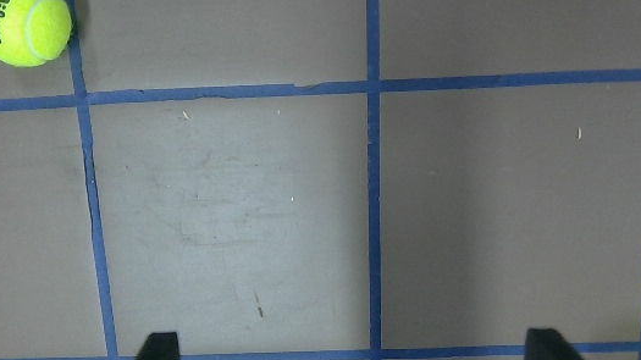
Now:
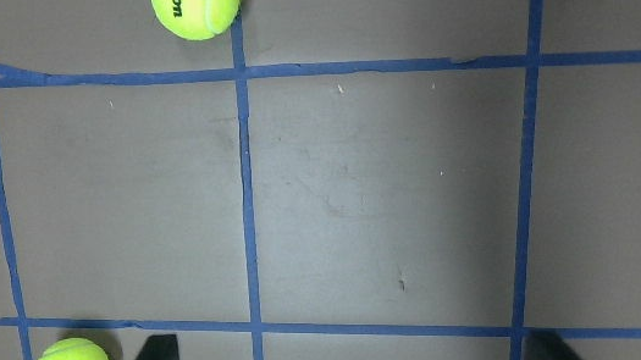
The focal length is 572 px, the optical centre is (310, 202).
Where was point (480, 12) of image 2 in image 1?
[320, 39]
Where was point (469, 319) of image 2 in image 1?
[330, 343]
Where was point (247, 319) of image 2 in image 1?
[103, 353]
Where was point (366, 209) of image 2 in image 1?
[220, 236]
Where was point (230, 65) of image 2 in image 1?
[70, 91]
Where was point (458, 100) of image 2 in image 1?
[304, 126]
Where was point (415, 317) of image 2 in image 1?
[276, 344]
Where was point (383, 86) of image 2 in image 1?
[229, 112]
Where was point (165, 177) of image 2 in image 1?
[7, 208]
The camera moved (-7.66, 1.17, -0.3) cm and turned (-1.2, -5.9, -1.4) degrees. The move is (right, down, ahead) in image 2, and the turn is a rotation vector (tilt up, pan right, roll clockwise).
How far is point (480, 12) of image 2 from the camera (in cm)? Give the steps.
Match in image 1: (320, 39)
Lens distortion: small
Corrected for the turn = (320, 39) rotated by (1.2, 5.9, 1.4) degrees = (384, 26)
Shift in x = 384 - 480 = -96 px
Pixels from centre = 384 - 310 = 74 px
Depth = (focal length * move right - pixels from centre * move ahead) / shift = (572 * (-7.66) - 74 * (-0.3)) / (-96) = (-4381.52 - (-22.2)) / (-96) = -4359.32 / (-96) = 45.4 cm
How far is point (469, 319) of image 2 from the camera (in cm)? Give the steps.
Match in image 1: (330, 343)
Lens distortion: small
Corrected for the turn = (330, 343) rotated by (1.2, 5.9, 1.4) degrees = (386, 333)
Shift in x = 386 - 469 = -83 px
Pixels from centre = 386 - 310 = 76 px
Depth = (focal length * move right - pixels from centre * move ahead) / shift = (572 * (-7.66) - 76 * (-0.3)) / (-83) = (-4381.52 - (-22.8)) / (-83) = -4358.72 / (-83) = 52.5 cm
